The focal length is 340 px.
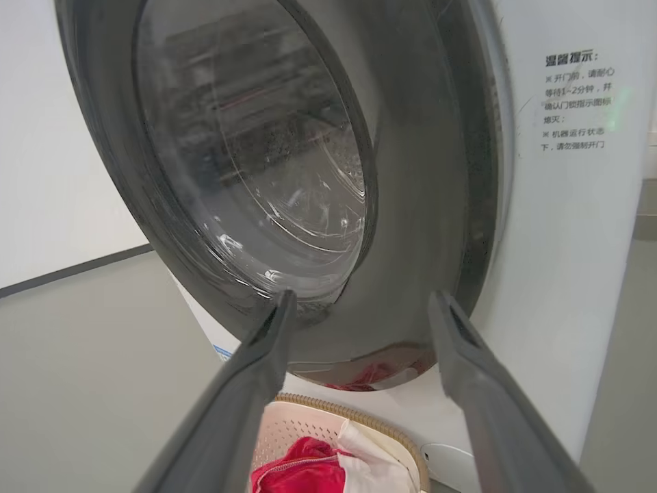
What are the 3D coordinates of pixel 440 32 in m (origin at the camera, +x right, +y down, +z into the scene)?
(0.052, -0.100, 0.160)

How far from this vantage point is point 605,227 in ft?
0.59

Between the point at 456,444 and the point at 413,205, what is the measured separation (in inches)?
12.06

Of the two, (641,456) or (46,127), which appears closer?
(641,456)

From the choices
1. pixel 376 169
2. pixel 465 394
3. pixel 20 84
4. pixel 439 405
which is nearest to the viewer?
pixel 465 394

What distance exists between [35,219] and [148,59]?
7.017 feet

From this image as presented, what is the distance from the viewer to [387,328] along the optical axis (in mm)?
278

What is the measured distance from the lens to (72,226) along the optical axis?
6.677 ft

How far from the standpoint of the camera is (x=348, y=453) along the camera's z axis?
41.1cm

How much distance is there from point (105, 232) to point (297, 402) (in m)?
2.06

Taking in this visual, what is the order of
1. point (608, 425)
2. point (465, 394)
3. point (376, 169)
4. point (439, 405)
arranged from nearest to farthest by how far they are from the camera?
point (465, 394)
point (376, 169)
point (439, 405)
point (608, 425)

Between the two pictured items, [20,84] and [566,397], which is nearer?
[566,397]

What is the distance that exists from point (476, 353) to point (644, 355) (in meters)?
0.72

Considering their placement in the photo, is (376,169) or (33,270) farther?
(33,270)

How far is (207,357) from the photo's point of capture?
2.898 ft

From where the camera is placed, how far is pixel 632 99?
0.15m

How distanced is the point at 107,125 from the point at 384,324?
39.0 cm

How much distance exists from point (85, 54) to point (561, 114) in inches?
16.87

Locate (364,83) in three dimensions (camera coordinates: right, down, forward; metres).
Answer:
(0.020, -0.092, 0.199)

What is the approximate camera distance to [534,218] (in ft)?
0.66

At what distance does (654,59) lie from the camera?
14.3 centimetres

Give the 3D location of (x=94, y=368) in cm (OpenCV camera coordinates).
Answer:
(-66.4, 34.4, 95.7)

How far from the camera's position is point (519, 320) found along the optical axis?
24.0 cm
